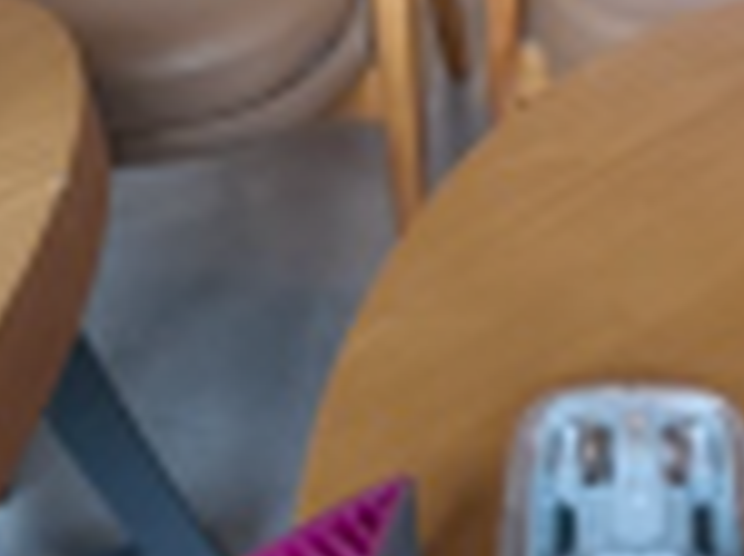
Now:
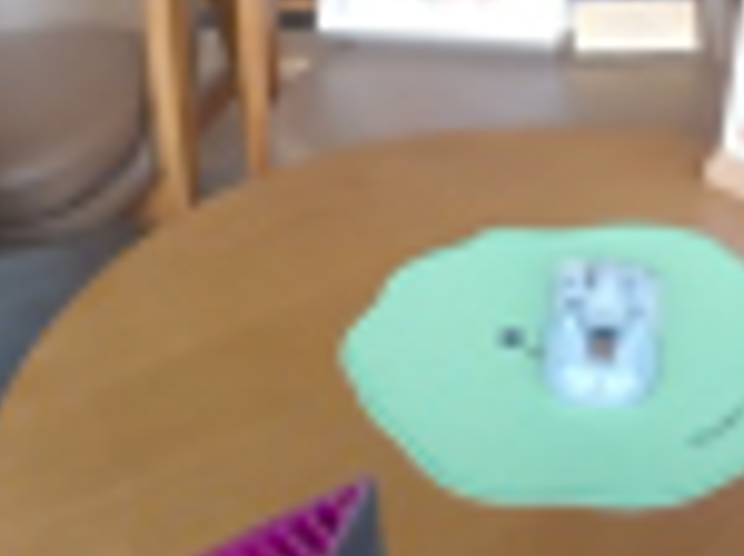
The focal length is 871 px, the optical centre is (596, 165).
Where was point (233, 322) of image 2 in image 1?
[729, 253]
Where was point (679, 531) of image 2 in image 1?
out of view
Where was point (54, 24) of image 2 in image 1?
out of view
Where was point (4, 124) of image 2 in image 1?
out of view
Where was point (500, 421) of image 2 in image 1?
out of view
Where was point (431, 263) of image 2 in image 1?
out of view
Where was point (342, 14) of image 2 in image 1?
out of view
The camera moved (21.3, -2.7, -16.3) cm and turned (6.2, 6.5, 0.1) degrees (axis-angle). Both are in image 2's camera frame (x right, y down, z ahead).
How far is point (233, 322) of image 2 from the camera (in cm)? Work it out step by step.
In image 1: (729, 253)
Lens distortion: too large to triangulate
Estimated depth ≈ 44.8 cm
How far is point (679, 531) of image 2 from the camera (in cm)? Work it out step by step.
In image 1: out of view, so can't triangulate
Estimated depth ≈ 35.7 cm
